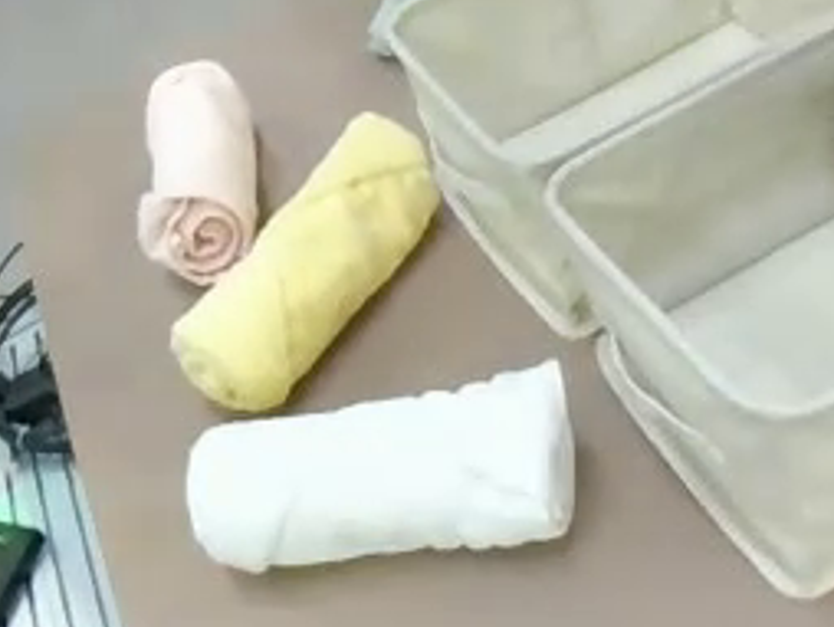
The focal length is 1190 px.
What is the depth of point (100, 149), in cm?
106.2
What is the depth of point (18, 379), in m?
1.072
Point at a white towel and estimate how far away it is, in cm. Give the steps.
Position in the image: (451, 467)
Edge pixels: (191, 519), (571, 446)
Size in pixels = √((571 − 191)² + (519 − 446)²) = 387 px
Actual size ≈ 21.2 cm
Distance from the camera = focal length × actual size / size in pixels = 1190 × 21.2 / 387 = 65.2 cm
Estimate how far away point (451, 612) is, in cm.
64.0
